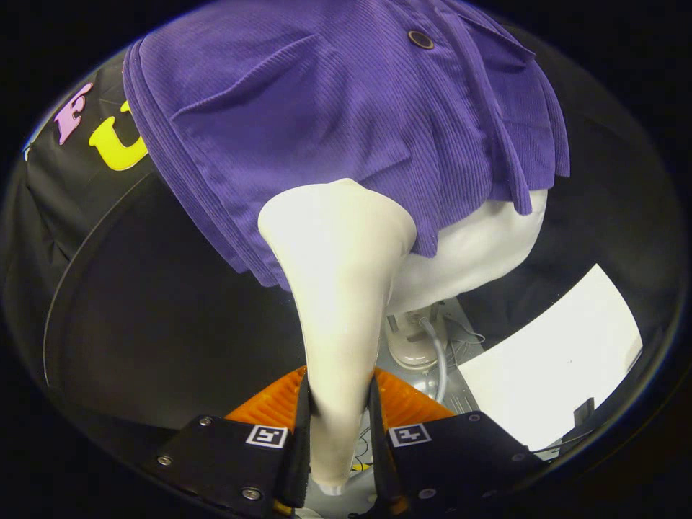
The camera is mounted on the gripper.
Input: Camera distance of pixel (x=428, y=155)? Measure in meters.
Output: 0.139 meters
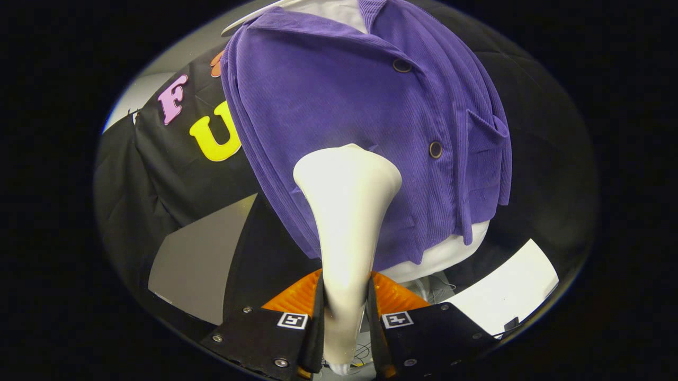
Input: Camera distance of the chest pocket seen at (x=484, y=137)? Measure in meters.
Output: 0.159 meters
